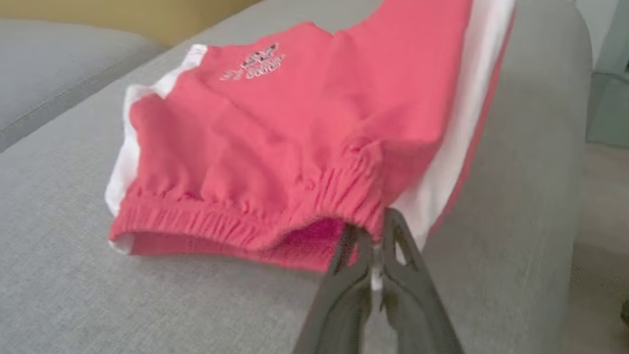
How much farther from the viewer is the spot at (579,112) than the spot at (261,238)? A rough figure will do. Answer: 14 centimeters
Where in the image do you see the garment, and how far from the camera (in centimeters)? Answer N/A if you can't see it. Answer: (286,129), 26 centimeters
